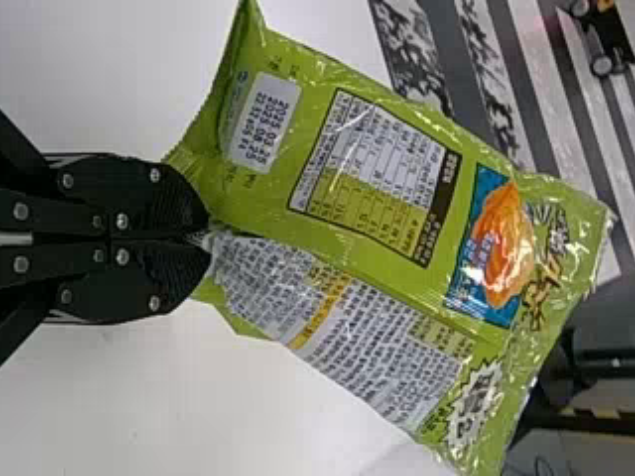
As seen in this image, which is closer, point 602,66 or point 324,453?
point 324,453

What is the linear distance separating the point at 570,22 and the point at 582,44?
0.23 metres

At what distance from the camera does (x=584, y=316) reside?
94.94 inches

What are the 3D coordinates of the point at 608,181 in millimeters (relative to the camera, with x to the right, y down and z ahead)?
(2251, -439, 3191)

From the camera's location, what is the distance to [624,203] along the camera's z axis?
10.865ft

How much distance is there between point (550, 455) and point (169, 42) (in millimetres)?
2209

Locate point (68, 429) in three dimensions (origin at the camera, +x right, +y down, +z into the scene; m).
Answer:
(-0.153, 0.118, 0.273)

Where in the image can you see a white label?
(264, 121)

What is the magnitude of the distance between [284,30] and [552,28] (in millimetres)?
3672

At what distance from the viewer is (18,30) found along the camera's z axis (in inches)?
12.22

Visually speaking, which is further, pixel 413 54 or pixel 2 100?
pixel 413 54

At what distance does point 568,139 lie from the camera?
9.533 ft

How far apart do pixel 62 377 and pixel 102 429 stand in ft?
0.14

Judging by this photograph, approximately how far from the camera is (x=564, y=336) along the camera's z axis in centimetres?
220.2

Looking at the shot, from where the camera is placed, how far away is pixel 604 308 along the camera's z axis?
8.541 ft

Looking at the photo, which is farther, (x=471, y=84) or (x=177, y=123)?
(x=471, y=84)

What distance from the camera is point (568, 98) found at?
3.10 meters

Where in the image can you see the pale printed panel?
[352,328]

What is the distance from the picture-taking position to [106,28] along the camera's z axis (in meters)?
0.35
